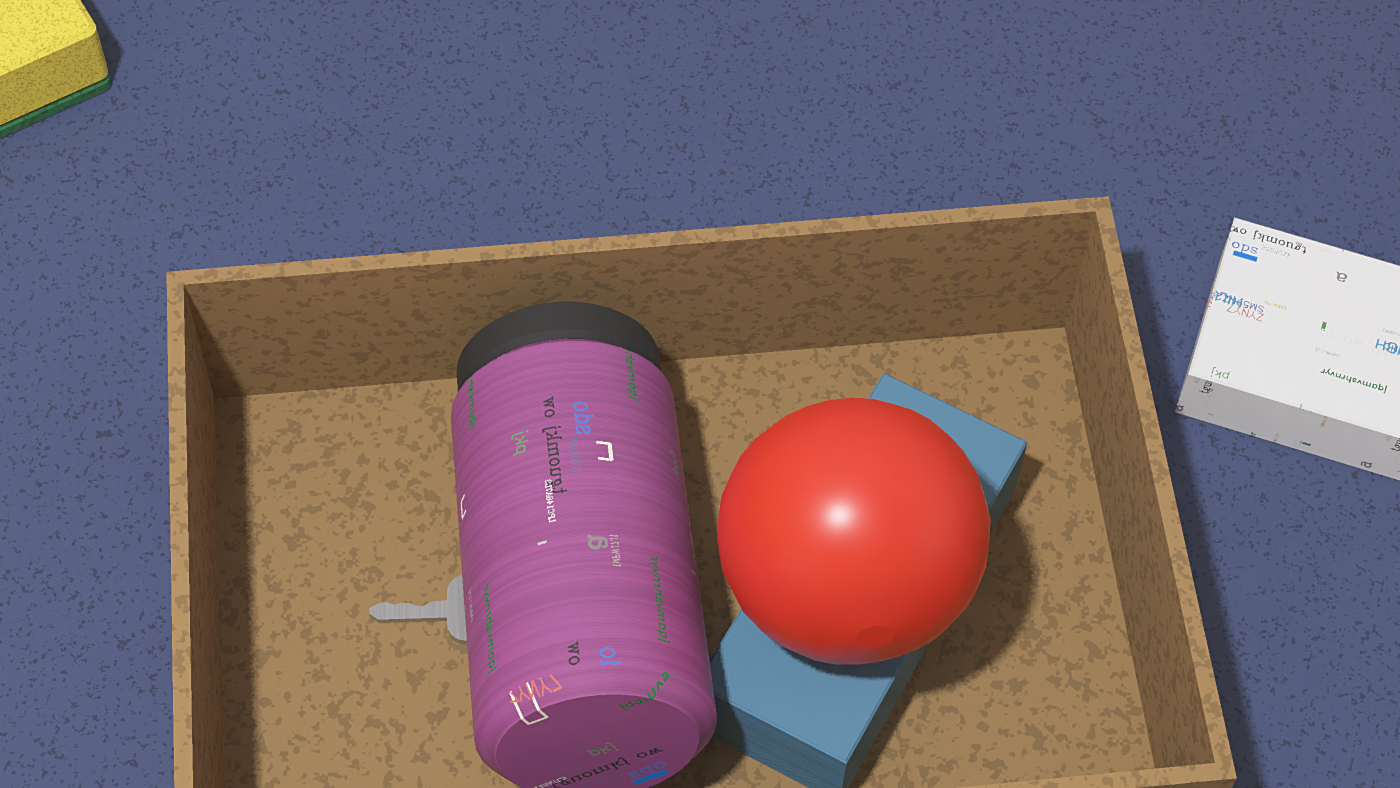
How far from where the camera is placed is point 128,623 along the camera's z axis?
875 mm

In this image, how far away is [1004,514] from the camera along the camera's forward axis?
0.898 m

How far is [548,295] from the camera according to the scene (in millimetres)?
879

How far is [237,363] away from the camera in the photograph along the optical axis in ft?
2.936

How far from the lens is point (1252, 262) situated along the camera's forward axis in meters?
0.920

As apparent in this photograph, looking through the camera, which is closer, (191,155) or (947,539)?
(947,539)

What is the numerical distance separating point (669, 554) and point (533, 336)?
0.088 meters

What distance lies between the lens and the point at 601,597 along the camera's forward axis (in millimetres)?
786

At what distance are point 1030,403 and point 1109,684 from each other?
0.104 meters

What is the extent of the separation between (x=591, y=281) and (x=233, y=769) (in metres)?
0.191

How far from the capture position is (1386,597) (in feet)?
2.917

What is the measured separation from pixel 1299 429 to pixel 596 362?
0.789 feet

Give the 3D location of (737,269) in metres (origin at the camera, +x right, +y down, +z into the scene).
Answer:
(0.012, -0.040, 0.878)

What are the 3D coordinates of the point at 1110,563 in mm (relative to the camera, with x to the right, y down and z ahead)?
(134, 55, 890)

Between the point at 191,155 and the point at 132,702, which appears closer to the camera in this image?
the point at 132,702

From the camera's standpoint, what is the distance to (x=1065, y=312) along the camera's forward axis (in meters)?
0.925

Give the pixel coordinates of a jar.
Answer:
(577,554)
